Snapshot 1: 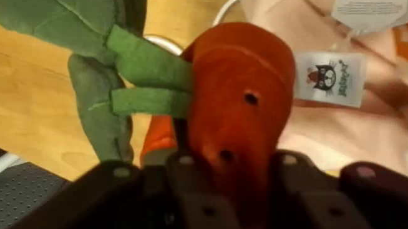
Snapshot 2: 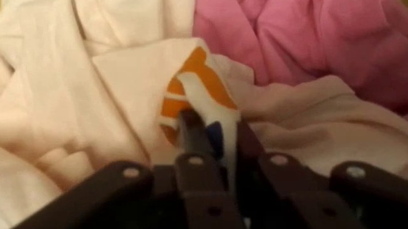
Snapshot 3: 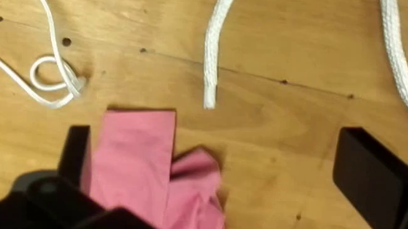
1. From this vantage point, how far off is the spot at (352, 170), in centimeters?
16.1 centimeters
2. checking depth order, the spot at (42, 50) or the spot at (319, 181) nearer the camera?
the spot at (42, 50)
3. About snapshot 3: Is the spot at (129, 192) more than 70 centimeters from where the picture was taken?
no
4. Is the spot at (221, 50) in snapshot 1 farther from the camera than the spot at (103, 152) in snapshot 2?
no
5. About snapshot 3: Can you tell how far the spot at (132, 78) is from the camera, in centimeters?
46.5 centimeters
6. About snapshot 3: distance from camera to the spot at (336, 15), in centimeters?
45.0 centimeters
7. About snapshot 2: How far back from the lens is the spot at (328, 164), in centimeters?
16.8 centimeters
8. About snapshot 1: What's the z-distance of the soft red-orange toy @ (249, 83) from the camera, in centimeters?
14.5 centimeters
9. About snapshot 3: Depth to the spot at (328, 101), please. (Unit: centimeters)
48.9 centimeters
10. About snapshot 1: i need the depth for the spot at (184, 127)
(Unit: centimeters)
15.4 centimeters
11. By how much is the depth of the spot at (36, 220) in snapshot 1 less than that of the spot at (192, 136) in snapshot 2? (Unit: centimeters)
5.0 centimeters
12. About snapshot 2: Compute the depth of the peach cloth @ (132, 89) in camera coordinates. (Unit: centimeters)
19.4 centimeters
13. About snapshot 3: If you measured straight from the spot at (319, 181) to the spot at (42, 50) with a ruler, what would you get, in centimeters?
32.9 centimeters
